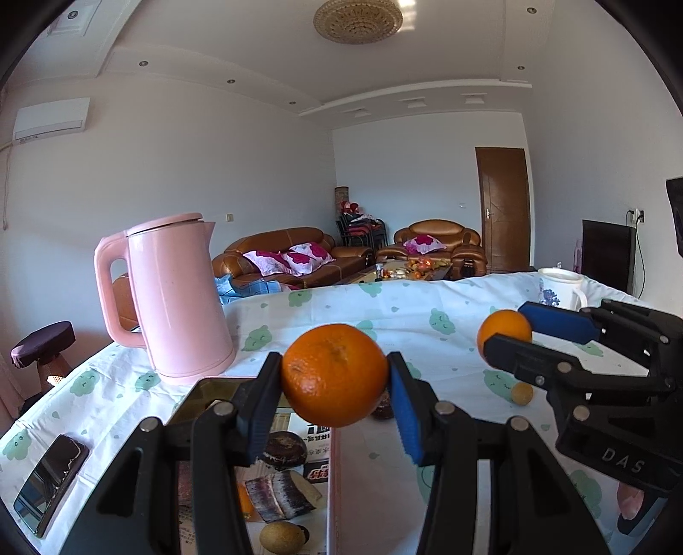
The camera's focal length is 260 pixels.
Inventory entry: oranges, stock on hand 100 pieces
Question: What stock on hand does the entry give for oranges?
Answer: 100 pieces

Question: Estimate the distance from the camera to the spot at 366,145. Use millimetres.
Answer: 4224 mm

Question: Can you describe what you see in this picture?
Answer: A black gripper holds an orange fruit above a cloth-covered table with a pink kettle, a phone, a mug and an open container of items, while a second gripper holds another orange fruit on the right.

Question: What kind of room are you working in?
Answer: It looks like a living room with brown leather sofas and a wooden door.

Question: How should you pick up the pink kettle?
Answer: By its handle, keeping it upright

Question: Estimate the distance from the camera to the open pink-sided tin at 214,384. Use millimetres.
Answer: 254 mm

